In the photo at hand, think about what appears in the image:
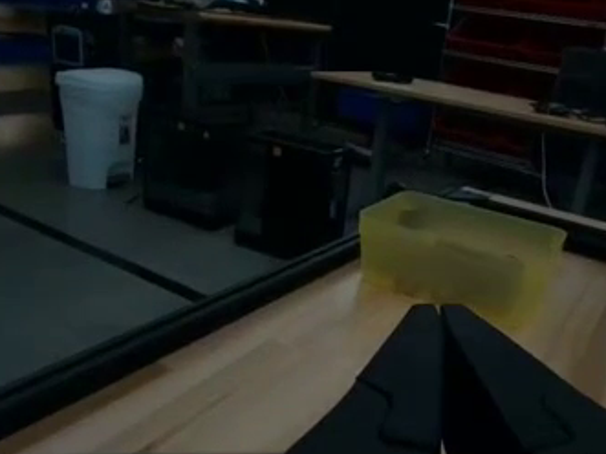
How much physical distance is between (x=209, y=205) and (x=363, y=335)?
8.313 ft

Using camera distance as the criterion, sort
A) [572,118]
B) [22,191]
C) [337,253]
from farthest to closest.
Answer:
[22,191] → [572,118] → [337,253]

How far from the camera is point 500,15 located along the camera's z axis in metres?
3.676

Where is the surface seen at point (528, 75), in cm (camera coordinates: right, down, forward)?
(143.8, -96.7, 362.5)

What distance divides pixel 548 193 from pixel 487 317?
2747 mm

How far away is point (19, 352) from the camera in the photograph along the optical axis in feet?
6.213

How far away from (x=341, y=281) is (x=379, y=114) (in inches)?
117.71

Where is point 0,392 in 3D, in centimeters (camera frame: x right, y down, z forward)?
(-17.2, 9.6, 36.9)

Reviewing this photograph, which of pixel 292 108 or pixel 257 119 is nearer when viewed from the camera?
pixel 257 119

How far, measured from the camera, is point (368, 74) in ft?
11.080

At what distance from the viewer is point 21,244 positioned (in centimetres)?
264.9

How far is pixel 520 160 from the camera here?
339.1cm

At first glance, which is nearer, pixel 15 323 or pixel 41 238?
pixel 15 323

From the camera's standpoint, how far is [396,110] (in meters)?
3.773

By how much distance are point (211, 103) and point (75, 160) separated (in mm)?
786

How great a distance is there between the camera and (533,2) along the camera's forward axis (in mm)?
3530

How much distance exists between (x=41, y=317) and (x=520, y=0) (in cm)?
317.4

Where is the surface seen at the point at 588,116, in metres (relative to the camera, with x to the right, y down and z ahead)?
(1.351, -0.526, 2.645)

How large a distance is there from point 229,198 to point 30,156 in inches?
64.04

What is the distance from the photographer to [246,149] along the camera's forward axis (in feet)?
9.441

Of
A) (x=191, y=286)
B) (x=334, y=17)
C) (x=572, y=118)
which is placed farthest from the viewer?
(x=334, y=17)

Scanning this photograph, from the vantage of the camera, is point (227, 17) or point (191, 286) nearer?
point (191, 286)

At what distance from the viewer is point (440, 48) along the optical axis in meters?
4.013
